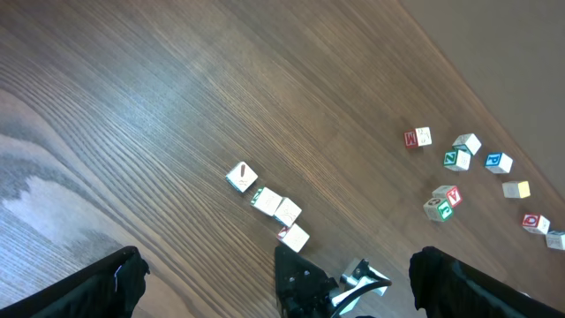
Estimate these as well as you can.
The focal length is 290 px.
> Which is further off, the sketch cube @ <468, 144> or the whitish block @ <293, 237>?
As for the sketch cube @ <468, 144> and the whitish block @ <293, 237>, the farther away is the sketch cube.
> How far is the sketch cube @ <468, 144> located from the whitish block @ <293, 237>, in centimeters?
The actual distance between the sketch cube @ <468, 144> and the whitish block @ <293, 237> is close to 36.9 cm.
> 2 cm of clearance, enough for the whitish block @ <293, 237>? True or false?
False
